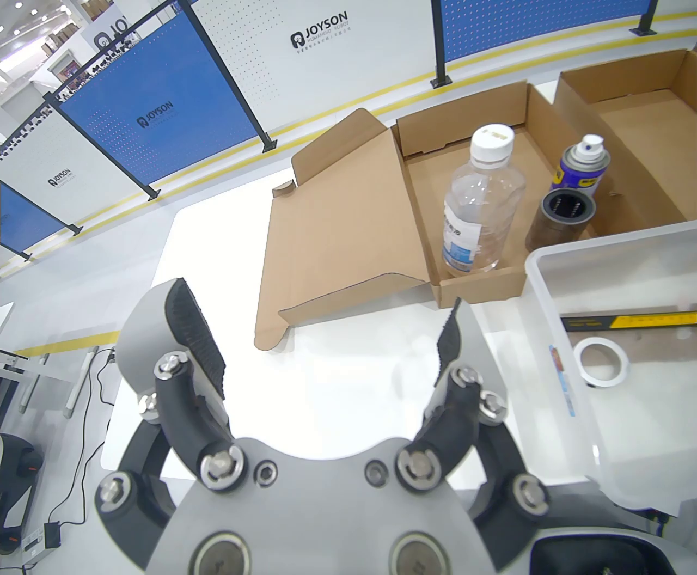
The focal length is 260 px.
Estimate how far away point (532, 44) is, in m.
1.73
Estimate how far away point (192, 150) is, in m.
2.42
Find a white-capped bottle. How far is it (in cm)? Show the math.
Position in the image: (487, 188)
Opposite edges: (450, 189), (514, 212)
Span in the image = √((514 − 450)² + (212 − 189)²) = 68 px
True span ≈ 6.3 cm
Depth = focal length × true span ÷ span in the image = 260 × 6.3 ÷ 68 = 24.1 cm
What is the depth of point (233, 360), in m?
0.41
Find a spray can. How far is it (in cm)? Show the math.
Position in the image: (584, 162)
Opposite edges: (572, 188), (596, 135)
Span in the image = √((596 − 572)² + (188 − 135)²) = 58 px
True span ≈ 5.4 cm
Depth = focal length × true span ÷ span in the image = 260 × 5.4 ÷ 58 = 24.2 cm
